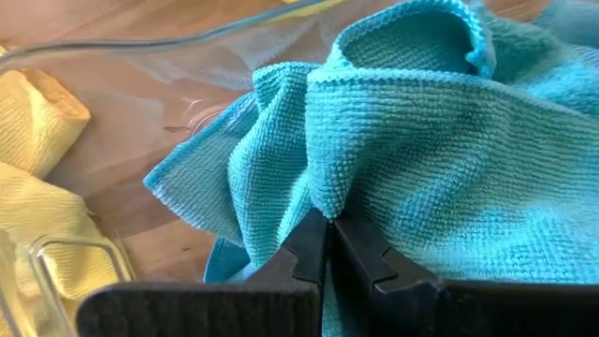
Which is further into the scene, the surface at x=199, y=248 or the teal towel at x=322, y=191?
the surface at x=199, y=248
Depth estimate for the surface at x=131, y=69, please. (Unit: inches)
6.8 inches
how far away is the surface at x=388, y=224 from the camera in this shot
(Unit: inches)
3.9 inches
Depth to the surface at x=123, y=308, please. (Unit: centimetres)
3.4 centimetres
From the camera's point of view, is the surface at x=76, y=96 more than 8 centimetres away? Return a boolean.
true
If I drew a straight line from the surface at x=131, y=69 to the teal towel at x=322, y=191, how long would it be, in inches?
5.7 inches
